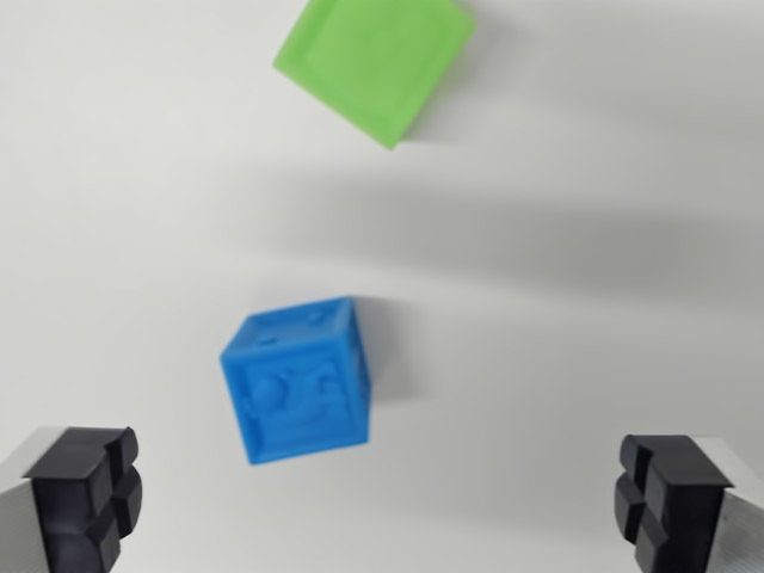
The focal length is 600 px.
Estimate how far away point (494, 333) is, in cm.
30.4
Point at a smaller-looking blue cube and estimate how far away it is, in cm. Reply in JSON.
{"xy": [295, 370], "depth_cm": 25.3}
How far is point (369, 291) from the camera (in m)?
0.297
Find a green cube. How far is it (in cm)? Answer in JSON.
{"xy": [373, 59], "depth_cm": 22.1}
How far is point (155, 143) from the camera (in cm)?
27.8
